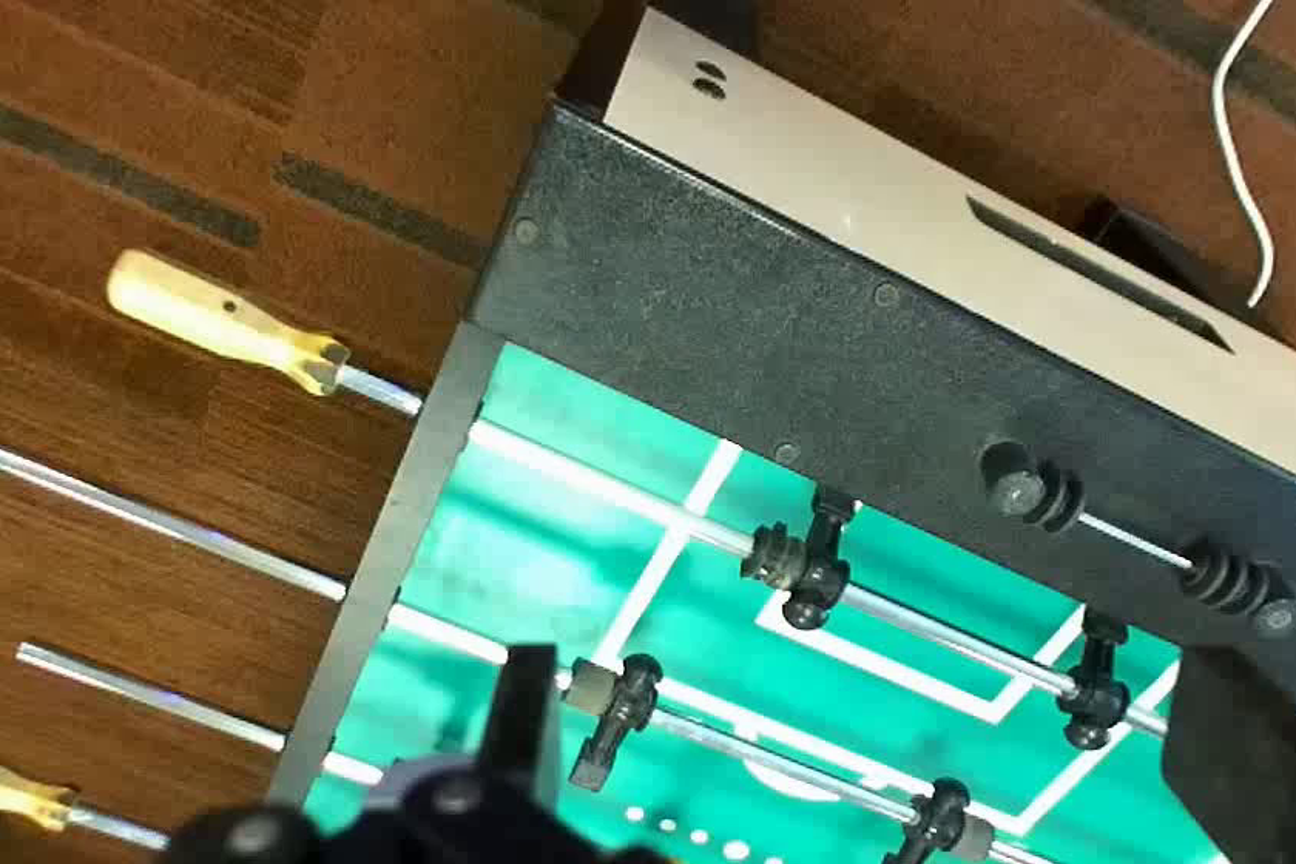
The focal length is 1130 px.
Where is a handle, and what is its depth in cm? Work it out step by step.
Location: (164, 295)
Edge pixels: (110, 272), (338, 370)
Size in the image = √((338 - 110)² + (370 - 272)²) = 248 px
Real size ≈ 13.4 cm
Distance = focal length · real size / size in the image = 1130 · 13.4 / 248 = 61.1 cm
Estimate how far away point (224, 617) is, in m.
2.19
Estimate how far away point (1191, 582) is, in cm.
62.1
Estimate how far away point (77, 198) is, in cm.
177.5
